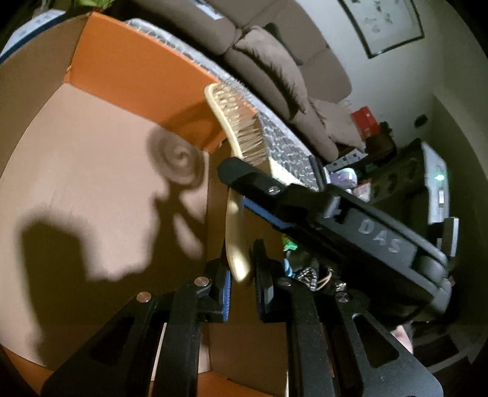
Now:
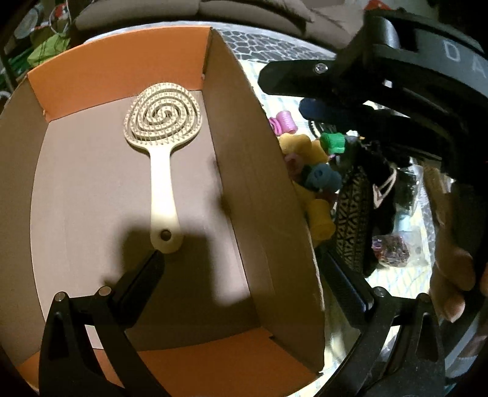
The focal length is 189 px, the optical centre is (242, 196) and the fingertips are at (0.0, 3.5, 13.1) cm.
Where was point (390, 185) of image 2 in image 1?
[324, 283]
